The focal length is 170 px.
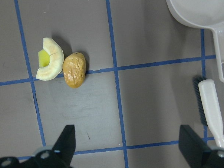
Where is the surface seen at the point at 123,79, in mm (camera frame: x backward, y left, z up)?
(-470, -31, 13)

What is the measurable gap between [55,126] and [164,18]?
42.2 centimetres

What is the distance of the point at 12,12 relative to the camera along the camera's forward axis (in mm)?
454

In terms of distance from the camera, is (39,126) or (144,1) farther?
(39,126)

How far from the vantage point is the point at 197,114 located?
18.76 inches

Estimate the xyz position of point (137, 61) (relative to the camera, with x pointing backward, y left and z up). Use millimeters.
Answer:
(-463, -68, 59)

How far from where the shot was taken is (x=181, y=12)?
43.8 cm

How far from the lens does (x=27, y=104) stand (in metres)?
0.484

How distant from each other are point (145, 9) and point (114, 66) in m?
0.170

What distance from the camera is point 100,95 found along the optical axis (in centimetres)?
47.6

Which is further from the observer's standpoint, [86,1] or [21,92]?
[21,92]

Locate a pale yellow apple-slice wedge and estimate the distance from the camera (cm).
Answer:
(51, 64), 41.1 cm

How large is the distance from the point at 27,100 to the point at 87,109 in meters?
0.171

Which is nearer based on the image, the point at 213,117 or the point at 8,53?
the point at 213,117

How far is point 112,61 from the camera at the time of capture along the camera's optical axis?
46.4 centimetres

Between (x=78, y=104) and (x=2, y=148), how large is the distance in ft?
0.860

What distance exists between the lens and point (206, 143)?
486mm

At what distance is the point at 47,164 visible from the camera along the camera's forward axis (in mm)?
90
